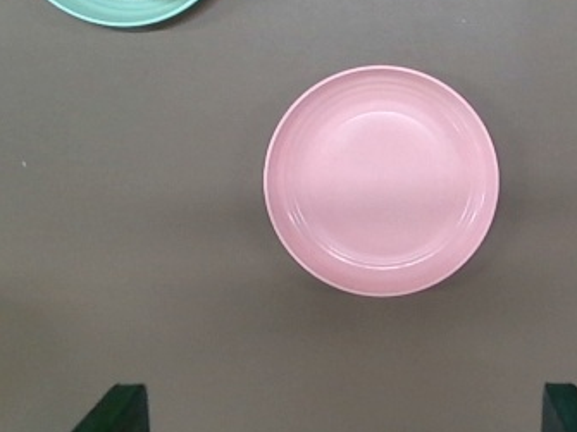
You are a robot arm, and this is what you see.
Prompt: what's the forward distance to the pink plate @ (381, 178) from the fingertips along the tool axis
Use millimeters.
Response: Estimated 420 mm.

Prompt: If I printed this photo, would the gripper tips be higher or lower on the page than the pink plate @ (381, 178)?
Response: The gripper tips are lower in the photo.

